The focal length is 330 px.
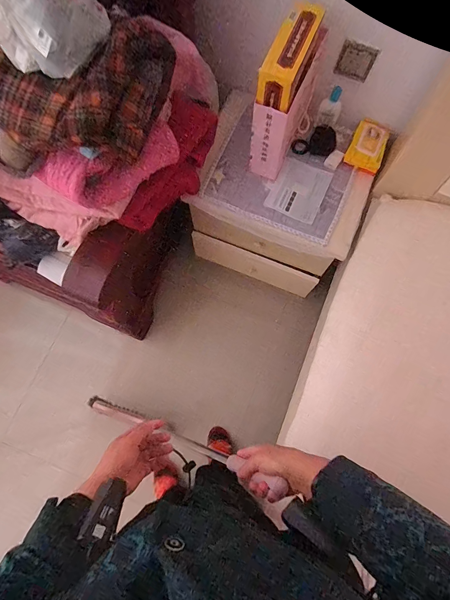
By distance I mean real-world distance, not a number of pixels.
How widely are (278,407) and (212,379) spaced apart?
14.32 inches

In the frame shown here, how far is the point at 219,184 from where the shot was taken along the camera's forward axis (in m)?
0.925

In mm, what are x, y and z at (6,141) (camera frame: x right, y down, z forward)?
(-435, -314, 672)

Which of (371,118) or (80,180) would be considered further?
(371,118)

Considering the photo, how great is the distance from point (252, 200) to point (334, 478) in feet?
2.397

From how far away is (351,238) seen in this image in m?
0.911

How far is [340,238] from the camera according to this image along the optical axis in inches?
35.64

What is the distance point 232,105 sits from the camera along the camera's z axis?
985mm

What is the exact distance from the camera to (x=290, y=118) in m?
0.866

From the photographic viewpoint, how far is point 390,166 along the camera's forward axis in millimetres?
897

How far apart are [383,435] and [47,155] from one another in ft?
3.056

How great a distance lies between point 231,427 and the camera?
1392mm

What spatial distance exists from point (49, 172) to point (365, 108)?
2.777 ft

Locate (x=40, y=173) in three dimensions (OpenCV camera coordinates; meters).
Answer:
(-0.384, -0.262, 0.700)

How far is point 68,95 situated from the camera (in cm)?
60.4

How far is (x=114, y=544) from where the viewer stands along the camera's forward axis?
0.335 metres

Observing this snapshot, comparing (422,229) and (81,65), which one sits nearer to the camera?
(81,65)

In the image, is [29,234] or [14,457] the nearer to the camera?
[29,234]

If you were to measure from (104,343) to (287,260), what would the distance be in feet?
4.733

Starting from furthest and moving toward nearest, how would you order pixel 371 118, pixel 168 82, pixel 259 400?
pixel 259 400
pixel 371 118
pixel 168 82

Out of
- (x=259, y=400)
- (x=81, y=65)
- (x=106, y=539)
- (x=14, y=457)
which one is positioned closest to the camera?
(x=106, y=539)

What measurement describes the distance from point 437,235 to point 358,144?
0.332 m

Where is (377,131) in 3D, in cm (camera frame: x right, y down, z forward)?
(43.4, -47.7, 93.2)
